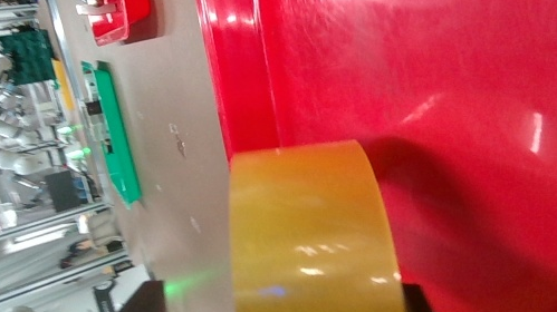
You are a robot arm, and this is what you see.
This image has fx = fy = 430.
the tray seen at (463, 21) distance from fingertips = 11.7 centimetres.
